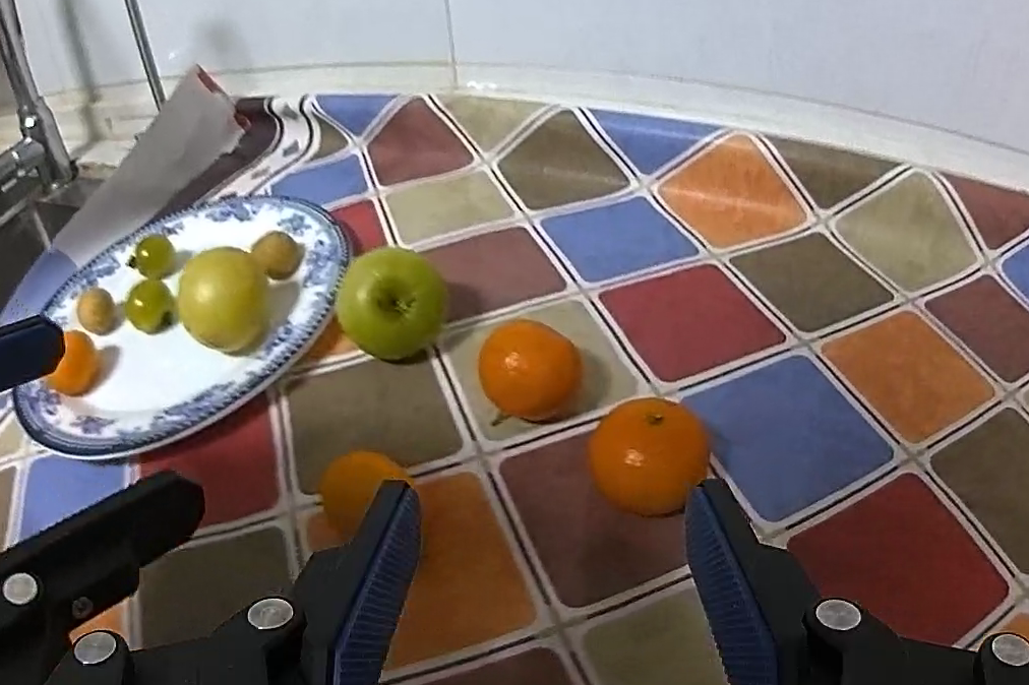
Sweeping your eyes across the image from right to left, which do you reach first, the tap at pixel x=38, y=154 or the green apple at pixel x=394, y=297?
the green apple
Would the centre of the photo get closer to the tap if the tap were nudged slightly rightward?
yes
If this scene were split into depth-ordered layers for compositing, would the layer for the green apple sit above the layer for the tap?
yes
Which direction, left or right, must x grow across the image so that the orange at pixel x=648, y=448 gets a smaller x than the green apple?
left
